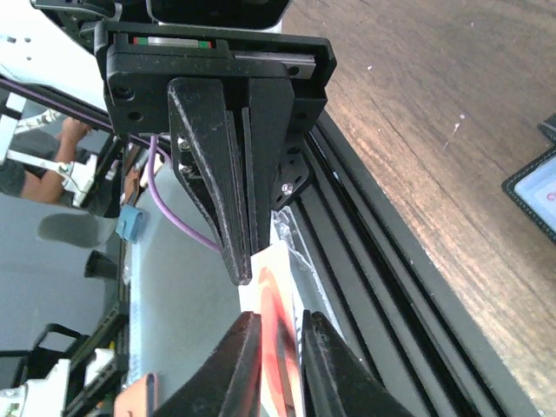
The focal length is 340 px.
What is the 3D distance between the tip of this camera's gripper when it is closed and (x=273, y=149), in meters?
0.069

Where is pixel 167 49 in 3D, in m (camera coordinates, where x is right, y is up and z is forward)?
(-0.042, 0.060, 0.128)

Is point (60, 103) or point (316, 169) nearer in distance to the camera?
point (316, 169)

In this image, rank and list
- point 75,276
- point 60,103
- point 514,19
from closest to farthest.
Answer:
1. point 514,19
2. point 60,103
3. point 75,276

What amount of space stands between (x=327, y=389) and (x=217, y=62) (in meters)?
0.119

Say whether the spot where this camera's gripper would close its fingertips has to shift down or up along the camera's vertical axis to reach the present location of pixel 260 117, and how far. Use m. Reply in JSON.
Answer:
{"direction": "up", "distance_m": 0.070}

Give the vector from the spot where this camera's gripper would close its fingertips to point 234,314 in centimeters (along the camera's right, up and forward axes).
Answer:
(-5.4, -10.0, 33.7)

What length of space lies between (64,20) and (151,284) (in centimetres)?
51.6

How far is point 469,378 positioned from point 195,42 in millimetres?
260

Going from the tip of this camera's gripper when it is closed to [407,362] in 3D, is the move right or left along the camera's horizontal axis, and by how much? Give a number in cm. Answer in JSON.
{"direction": "right", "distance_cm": 9.9}

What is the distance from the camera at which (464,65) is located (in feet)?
0.975

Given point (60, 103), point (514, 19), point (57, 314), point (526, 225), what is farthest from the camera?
point (57, 314)

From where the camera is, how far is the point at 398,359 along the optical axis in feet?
0.863

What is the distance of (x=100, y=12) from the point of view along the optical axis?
203 millimetres

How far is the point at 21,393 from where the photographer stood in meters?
0.712

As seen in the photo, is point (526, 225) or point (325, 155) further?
point (325, 155)

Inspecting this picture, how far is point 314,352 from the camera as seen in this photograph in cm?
7.1

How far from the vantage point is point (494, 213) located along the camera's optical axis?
0.244 metres

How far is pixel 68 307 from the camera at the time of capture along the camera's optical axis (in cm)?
259.6

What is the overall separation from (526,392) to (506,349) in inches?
0.94

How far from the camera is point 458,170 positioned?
0.274 m

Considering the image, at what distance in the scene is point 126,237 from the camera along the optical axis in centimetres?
77.5

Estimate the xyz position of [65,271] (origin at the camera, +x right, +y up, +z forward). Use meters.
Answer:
(-1.728, -0.517, 2.754)

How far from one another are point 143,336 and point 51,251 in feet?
8.913

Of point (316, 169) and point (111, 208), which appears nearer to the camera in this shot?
point (316, 169)

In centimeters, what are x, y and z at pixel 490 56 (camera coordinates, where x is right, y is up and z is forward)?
(18.0, 12.7, 28.1)

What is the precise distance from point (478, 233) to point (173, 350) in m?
0.454
